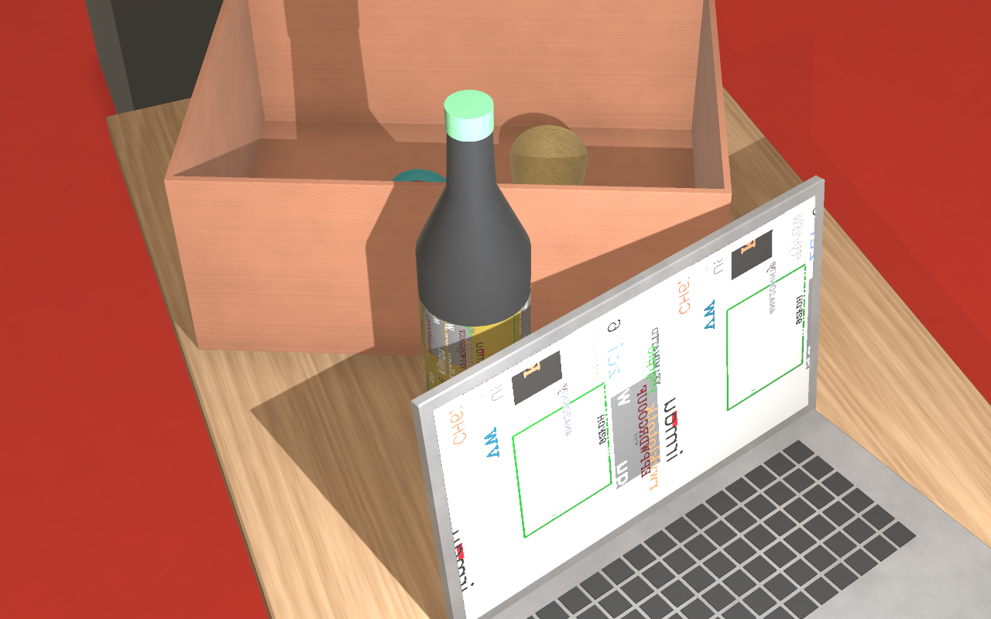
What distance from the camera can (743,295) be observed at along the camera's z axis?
102.8 cm

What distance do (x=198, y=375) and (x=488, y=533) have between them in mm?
329

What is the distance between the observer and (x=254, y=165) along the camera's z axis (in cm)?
138.1

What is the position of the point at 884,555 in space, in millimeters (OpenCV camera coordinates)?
(262, 166, 1048)

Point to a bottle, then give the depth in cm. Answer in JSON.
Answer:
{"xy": [471, 253], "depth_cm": 98.5}

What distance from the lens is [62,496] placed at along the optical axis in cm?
226.7

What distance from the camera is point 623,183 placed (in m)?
1.355

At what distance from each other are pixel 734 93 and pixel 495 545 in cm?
211.2

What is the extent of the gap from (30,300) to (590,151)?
1.464m

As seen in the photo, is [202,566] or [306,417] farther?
[202,566]

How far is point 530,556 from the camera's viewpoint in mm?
1012

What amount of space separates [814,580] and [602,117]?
0.526 m

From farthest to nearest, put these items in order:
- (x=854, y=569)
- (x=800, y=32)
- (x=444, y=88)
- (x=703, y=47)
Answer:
(x=800, y=32) → (x=444, y=88) → (x=703, y=47) → (x=854, y=569)

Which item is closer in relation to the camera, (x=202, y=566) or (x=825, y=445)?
(x=825, y=445)

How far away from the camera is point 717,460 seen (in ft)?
3.601

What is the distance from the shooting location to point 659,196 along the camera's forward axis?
108.7 cm

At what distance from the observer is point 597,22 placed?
1337 mm

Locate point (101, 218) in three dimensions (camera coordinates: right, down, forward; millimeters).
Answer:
(-691, -159, 2723)
